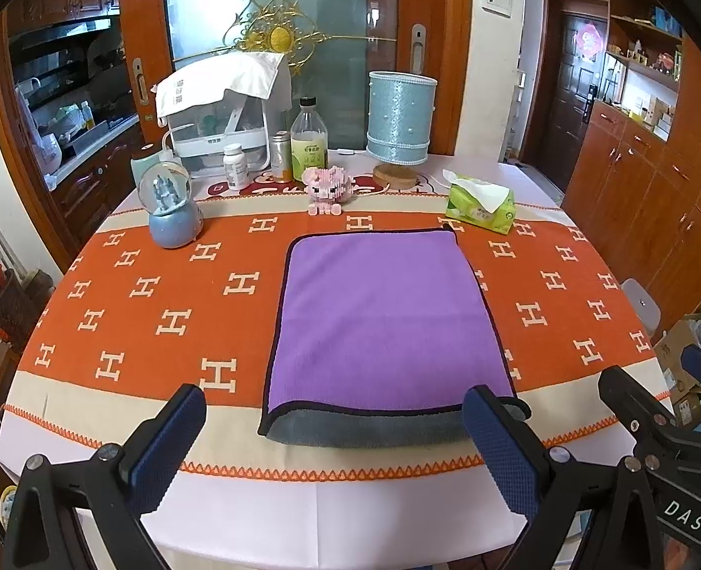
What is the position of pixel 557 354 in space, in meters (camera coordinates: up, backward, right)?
(-0.093, -0.358, 0.296)

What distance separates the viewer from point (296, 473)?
10.02 inches

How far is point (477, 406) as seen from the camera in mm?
100

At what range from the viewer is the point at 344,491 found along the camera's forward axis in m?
0.24

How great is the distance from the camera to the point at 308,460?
10.45 inches

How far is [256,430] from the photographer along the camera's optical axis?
0.28 meters

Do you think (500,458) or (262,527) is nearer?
(500,458)

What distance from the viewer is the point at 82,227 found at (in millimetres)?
1102

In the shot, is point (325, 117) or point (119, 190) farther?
point (119, 190)

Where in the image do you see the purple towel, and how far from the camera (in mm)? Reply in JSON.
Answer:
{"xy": [383, 322], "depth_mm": 385}

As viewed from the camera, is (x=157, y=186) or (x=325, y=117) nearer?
(x=157, y=186)

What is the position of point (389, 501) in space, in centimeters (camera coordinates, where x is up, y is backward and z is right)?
(-20.5, -23.9, 4.1)

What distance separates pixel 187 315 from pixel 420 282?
334 millimetres

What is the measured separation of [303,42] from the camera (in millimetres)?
600

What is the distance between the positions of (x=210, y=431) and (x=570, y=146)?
133.08 inches

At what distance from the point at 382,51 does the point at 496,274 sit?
0.64 m

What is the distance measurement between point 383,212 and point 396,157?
0.12 meters

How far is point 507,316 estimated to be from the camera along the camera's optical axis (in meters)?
0.40
